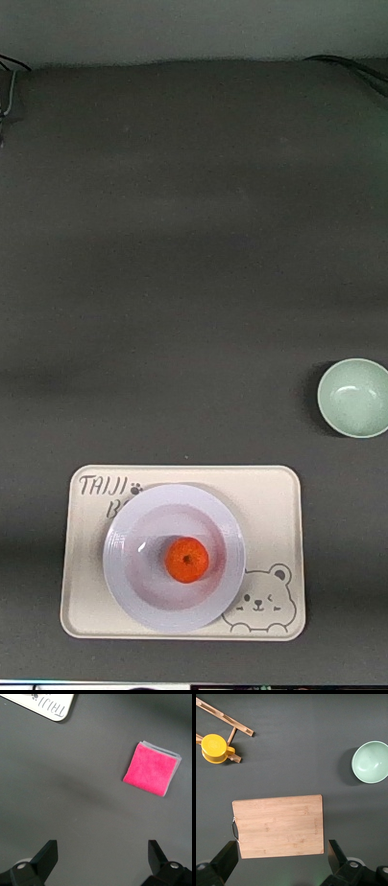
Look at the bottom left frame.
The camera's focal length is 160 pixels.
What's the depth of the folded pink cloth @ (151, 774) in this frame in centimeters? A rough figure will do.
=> roughly 42 centimetres
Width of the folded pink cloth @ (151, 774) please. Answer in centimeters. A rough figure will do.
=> roughly 12 centimetres
